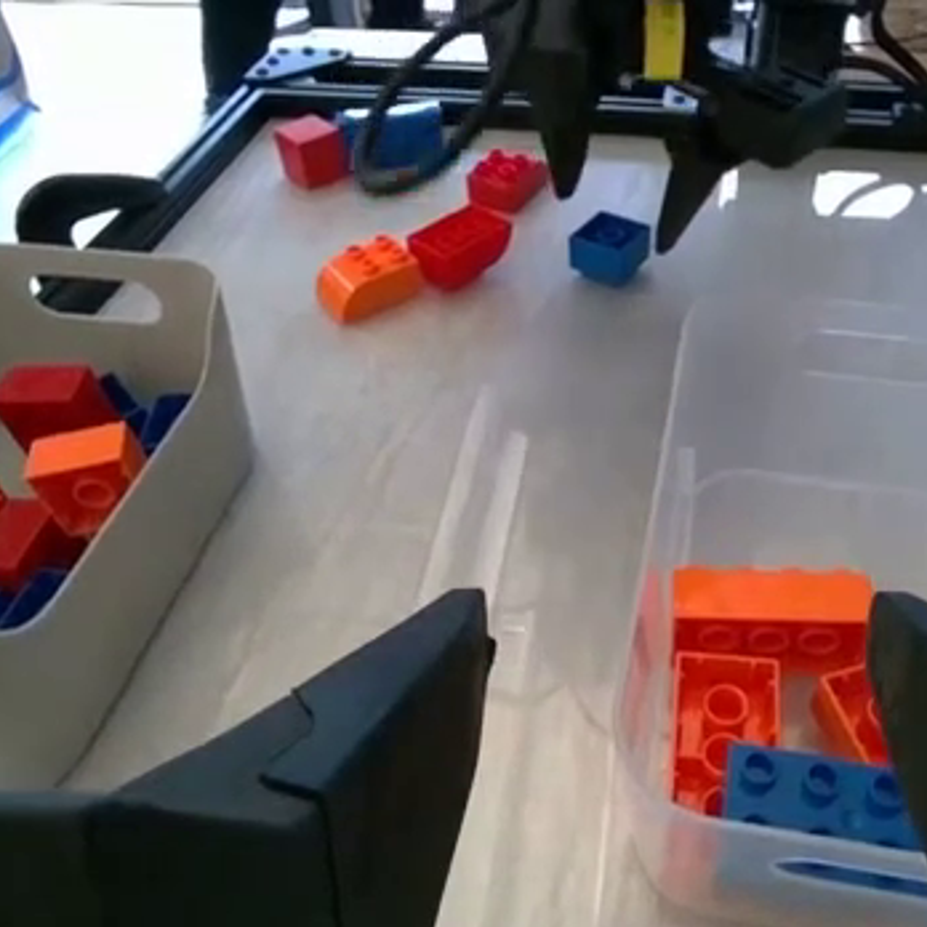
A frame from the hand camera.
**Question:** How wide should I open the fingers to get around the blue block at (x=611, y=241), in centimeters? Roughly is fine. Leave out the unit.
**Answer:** 4

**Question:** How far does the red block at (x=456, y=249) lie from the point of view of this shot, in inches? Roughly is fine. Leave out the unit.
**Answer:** 18

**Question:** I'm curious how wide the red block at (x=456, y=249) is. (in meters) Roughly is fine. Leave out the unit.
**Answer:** 0.04

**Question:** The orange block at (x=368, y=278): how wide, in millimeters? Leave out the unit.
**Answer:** 36

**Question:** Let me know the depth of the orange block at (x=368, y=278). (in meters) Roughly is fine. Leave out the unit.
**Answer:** 0.43

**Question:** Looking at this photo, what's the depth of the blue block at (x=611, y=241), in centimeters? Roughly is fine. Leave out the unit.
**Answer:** 45

